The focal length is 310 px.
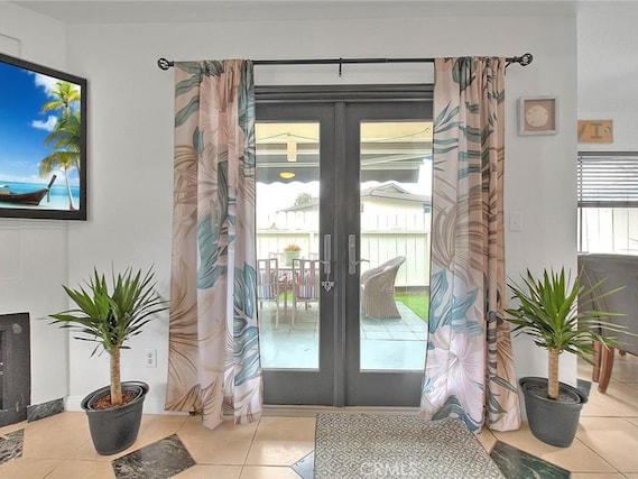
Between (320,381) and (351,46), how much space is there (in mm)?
2247

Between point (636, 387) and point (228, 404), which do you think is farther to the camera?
point (636, 387)

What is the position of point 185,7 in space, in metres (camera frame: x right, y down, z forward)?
(-0.83, -1.45, 1.92)

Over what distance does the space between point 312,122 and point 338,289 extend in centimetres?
115

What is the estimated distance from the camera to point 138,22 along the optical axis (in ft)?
6.70

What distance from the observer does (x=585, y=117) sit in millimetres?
3667

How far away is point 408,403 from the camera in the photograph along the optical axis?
2.11 metres

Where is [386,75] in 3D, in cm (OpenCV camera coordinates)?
(43, -106, 203)

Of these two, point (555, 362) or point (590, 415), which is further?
point (590, 415)

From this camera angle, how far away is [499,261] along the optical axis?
1874mm

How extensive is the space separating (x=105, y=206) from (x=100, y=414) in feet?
4.13

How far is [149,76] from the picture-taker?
2.05m

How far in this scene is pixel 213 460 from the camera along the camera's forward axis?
163 centimetres

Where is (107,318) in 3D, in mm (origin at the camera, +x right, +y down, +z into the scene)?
(-1153, 426, 1664)

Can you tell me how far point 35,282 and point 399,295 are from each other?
7.91 ft

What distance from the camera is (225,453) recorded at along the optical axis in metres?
1.68

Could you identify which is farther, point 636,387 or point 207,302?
point 636,387

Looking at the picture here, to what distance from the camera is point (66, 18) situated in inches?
78.9

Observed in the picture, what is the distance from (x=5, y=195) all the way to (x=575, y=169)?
11.6ft

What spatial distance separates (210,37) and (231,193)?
110 centimetres

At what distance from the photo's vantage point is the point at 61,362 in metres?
2.05
